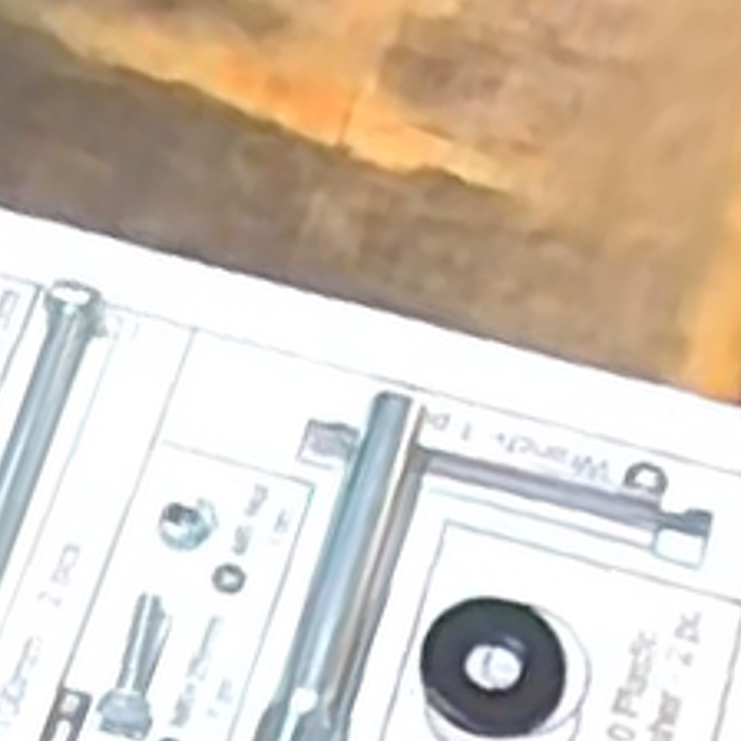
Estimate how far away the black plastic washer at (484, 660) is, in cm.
41.0
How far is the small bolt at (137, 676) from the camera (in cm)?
41.1
